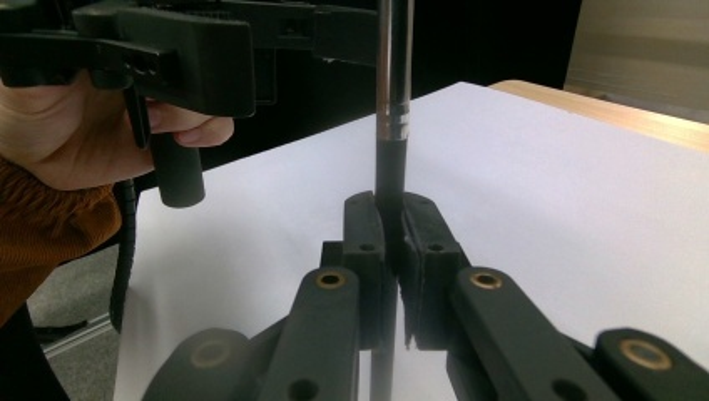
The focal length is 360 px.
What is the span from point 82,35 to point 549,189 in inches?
12.98

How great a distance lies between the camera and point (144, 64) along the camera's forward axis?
0.334 feet

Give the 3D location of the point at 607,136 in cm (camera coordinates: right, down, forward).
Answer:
(26.0, -6.5, 37.0)

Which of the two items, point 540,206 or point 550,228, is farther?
point 540,206

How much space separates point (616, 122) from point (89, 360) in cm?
152.4

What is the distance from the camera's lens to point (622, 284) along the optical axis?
0.746 feet

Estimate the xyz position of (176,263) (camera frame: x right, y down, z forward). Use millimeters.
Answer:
(-160, 58, 327)

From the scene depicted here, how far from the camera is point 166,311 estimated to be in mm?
280

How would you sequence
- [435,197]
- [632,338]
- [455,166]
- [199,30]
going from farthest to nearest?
[455,166] → [435,197] → [199,30] → [632,338]

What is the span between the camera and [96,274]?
1558 mm

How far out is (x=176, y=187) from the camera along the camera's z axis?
0.709ft

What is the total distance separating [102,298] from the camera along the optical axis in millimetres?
1419

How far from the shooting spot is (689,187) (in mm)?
287

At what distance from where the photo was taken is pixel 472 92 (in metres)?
0.529

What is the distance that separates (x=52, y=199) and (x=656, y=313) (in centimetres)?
36.0

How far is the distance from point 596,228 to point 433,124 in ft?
0.794

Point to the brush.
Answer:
(390,101)

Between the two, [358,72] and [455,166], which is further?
[358,72]
